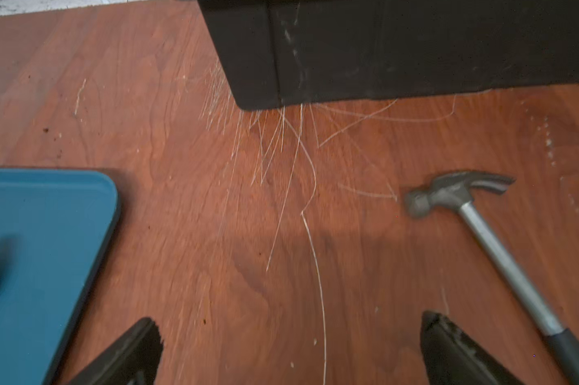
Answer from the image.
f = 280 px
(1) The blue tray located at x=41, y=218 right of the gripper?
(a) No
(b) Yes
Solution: a
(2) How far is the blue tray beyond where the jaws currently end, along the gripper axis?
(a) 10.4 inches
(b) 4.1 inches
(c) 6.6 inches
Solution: b
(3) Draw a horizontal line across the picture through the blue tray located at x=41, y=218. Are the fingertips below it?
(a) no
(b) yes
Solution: b
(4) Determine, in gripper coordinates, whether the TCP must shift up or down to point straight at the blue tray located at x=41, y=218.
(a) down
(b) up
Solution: a
